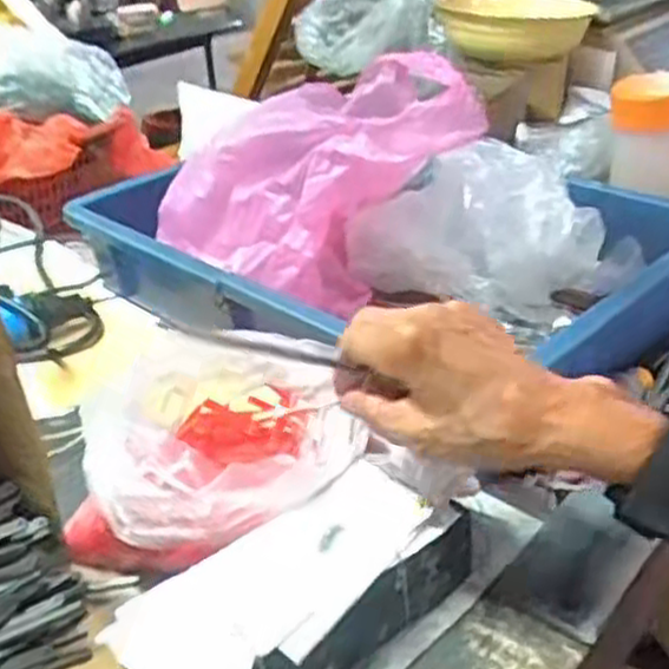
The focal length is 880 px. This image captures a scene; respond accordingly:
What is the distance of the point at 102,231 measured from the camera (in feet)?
2.190

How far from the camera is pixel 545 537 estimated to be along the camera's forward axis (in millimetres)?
445

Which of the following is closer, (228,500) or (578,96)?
(228,500)

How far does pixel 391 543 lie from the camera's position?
39.8 cm

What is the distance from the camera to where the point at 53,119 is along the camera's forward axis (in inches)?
40.43

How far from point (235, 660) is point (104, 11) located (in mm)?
2430

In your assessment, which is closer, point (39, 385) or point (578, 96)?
point (39, 385)

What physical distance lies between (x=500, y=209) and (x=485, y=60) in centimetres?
54.6

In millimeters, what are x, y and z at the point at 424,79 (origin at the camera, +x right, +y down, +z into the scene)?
(55, -155, 530)

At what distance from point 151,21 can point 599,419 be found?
2394 mm

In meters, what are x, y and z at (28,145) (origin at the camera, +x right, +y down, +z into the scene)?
(-0.352, -0.218, 1.001)

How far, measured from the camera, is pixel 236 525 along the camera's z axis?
409 mm

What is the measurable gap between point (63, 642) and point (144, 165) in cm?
88.8

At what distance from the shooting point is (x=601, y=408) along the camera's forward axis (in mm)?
354

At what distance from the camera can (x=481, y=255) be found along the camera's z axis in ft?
1.781

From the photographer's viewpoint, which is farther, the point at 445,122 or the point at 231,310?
the point at 231,310

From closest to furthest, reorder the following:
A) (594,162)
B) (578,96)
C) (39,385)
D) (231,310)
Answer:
(231,310), (39,385), (594,162), (578,96)

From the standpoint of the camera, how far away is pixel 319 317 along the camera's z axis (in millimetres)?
517

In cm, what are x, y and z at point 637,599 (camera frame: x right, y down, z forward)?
(14.0, 12.3, 41.3)

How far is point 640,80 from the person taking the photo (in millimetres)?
711

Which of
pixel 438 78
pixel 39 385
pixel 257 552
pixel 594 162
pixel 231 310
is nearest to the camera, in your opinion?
pixel 257 552

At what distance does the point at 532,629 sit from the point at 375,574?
3.17 inches

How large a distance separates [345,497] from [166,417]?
121 millimetres
